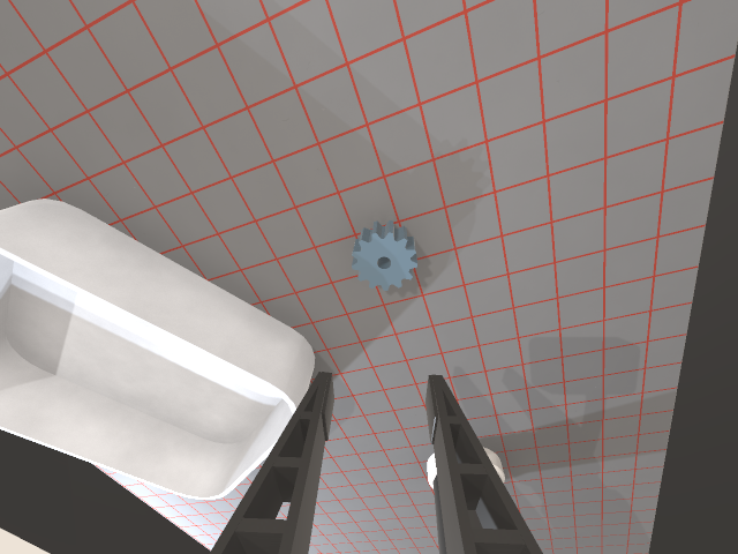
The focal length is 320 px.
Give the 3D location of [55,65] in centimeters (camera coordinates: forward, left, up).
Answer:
(20.2, 19.7, 13.3)

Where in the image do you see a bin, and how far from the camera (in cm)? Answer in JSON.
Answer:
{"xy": [129, 369], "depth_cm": 34.4}

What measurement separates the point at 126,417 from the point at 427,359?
0.352 m

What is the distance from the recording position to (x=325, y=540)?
21.43 inches

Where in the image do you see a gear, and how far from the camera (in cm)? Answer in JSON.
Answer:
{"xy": [384, 248], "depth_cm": 22.7}

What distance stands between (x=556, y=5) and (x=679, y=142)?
11.6cm

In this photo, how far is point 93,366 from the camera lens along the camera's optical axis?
0.346 meters

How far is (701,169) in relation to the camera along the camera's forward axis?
207mm

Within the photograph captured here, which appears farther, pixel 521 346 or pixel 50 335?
pixel 50 335

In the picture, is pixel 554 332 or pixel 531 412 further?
pixel 531 412

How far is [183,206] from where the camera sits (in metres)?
0.245

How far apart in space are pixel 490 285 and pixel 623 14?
0.177 metres

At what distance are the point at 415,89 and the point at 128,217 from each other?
236 mm

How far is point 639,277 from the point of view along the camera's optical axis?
0.250 meters

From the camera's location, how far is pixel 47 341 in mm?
330

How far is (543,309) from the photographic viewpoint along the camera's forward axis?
27.2 cm

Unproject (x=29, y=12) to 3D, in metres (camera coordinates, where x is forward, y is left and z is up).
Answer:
(0.189, 0.200, 0.156)

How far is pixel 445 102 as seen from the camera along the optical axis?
0.198 m

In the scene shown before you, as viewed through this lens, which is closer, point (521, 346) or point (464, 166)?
point (464, 166)
